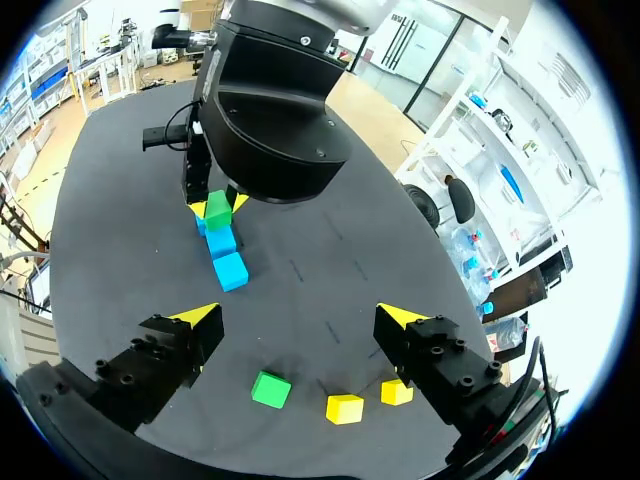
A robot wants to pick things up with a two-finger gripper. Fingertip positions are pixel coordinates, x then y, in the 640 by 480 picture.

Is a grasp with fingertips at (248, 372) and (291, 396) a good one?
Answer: Yes

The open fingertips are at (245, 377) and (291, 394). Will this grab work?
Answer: Yes

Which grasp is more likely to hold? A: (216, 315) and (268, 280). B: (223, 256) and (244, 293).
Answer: B

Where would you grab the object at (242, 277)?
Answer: [[210, 283], [252, 267]]

